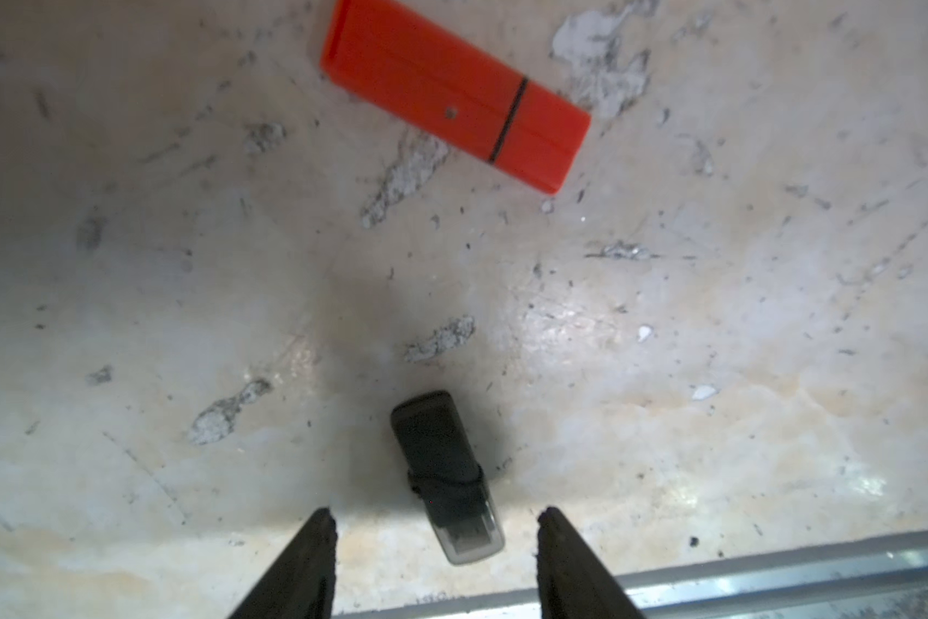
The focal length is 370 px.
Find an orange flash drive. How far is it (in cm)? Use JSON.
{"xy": [455, 90], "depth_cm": 7.4}
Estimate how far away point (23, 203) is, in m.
0.083
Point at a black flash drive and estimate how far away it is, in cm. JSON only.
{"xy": [435, 443], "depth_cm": 10.1}
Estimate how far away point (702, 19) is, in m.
0.079
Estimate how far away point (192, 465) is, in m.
0.105
